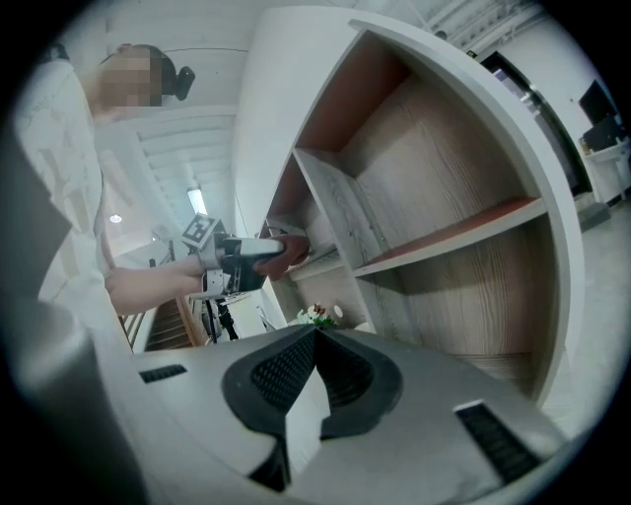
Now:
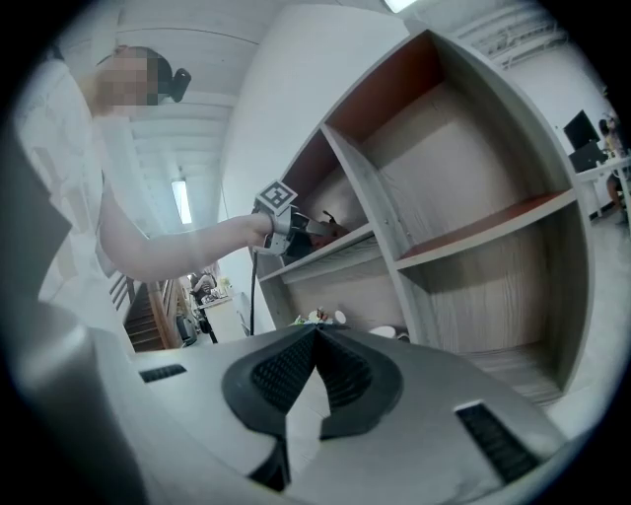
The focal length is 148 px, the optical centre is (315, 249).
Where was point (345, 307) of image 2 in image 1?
[340, 302]
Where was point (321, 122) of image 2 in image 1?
[293, 145]
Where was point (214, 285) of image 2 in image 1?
hidden
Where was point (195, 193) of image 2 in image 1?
[211, 199]
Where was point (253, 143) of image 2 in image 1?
[256, 151]
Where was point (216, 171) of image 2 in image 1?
[228, 176]
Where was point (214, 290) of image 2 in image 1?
hidden
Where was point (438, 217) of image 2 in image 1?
[410, 222]
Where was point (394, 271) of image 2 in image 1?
[353, 280]
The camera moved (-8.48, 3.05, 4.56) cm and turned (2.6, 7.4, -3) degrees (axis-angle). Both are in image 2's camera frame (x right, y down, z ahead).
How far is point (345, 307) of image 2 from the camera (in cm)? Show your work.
Same point in image 1: (340, 302)
Lens distortion: small
With the camera's turn undone = (340, 302) rotated by (-2.6, -7.4, 3) degrees = (318, 310)
Disparity in x = 318 - 345 = -27 px
Pixels from centre = 318 - 315 = 3 px
Depth = (focal length * move right - pixels from centre * move ahead) / disparity = (148 * (-8.48) - 3 * 4.56) / (-27) = (-1255.04 - 13.68) / (-27) = -1268.72 / (-27) = 47.0 cm
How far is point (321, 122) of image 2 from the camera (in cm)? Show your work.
Same point in image 1: (293, 145)
Lens distortion: too large to triangulate
Depth: about 22.9 cm
